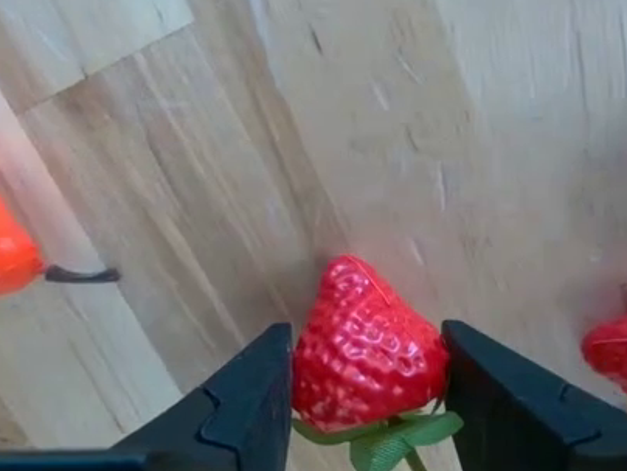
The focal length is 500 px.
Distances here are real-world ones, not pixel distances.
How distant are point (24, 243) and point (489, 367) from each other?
0.09 m

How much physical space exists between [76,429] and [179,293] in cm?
4.9

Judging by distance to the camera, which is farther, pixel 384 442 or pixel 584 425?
pixel 384 442

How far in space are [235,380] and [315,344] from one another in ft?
0.07

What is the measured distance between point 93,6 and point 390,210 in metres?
0.07

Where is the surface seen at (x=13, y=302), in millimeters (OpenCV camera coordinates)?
(-72, 16, 120)

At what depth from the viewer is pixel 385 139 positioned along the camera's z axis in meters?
0.10

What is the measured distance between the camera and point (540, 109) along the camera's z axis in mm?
101

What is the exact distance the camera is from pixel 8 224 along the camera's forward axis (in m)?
0.10

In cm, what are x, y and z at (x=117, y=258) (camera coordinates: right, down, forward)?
(-4.5, 0.5, 11.5)

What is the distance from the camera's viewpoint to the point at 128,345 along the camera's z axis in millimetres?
121

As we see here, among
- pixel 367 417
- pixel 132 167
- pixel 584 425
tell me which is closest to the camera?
pixel 584 425

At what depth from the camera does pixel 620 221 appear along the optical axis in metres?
0.11

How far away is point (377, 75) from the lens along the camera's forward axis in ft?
0.33

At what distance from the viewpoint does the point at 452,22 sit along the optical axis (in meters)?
0.10

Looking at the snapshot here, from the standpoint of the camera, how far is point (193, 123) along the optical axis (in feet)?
0.35

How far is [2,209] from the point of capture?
10.1cm

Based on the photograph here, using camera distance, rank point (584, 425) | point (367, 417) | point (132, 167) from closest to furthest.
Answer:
point (584, 425) < point (367, 417) < point (132, 167)

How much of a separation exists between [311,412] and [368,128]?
5.8 cm

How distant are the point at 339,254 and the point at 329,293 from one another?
13 millimetres

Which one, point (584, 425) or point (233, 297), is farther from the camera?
point (233, 297)

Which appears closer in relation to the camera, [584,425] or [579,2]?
[584,425]

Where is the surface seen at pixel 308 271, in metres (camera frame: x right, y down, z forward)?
(-0.001, 0.008, 0.113)
